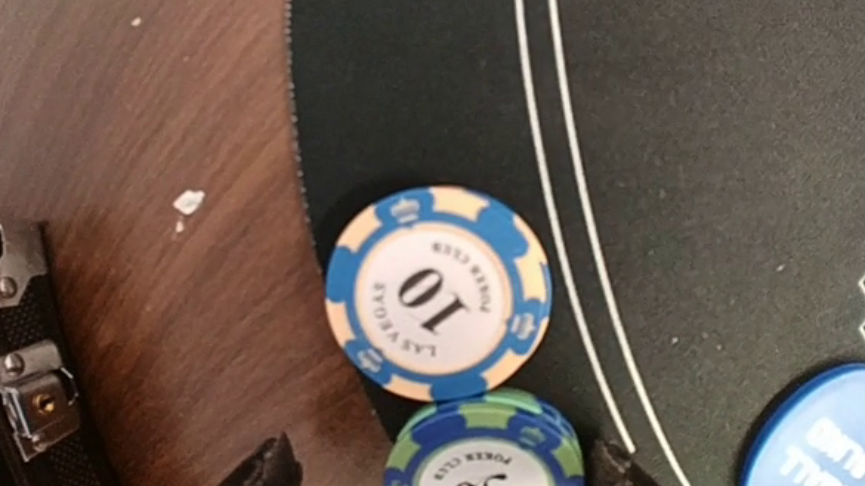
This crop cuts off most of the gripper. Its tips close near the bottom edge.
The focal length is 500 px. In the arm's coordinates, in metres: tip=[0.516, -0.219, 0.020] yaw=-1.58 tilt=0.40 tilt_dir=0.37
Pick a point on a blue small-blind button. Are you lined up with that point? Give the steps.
Blue small-blind button: at (831, 451)
Spot straight below the gripper: (440, 469)
Gap right in the picture: about 0.092 m
Gap up in the picture: about -0.001 m
Picture right, in the arm's axes = (cos(yaw), sin(yaw)) = (cos(-1.58), sin(-1.58)) = (-0.009, -1.000)
Picture up, in the arm's axes = (-sin(yaw), cos(yaw)) = (1.000, -0.009)
Move = gap right * picture right + gap up * picture up = 0.092 * (-0.009, -1.000) + (-0.001) * (1.000, -0.009) = (-0.002, -0.092) m
New position = tip + move = (0.516, -0.219) + (-0.002, -0.092) = (0.514, -0.311) m
Length of the move = sqrt((-0.002)^2 + (-0.092)^2) = 0.092 m
Lined up (within 0.02 m)? 0.092 >= 0.02, so no
